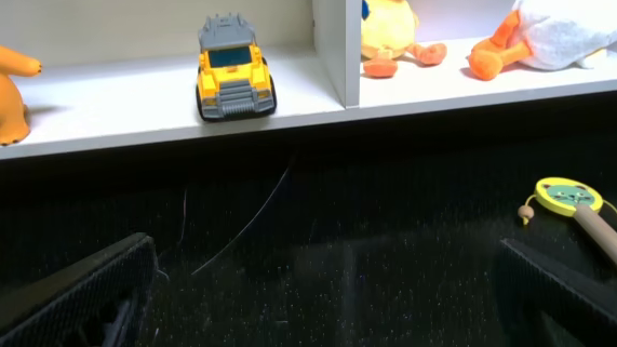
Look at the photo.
Measure the width of the yellow toy truck from the image. A rough figure will do. Answer: Around 52mm, I'd say.
What's the 3D distance the yellow toy truck at <236, 88> to the yellow plush duck at <389, 17>? A rough figure will do. Answer: About 180mm, straight-line.
Tell me the distance from the viewpoint to the yellow toy truck. A rough figure will do. Answer: The depth is 266mm.
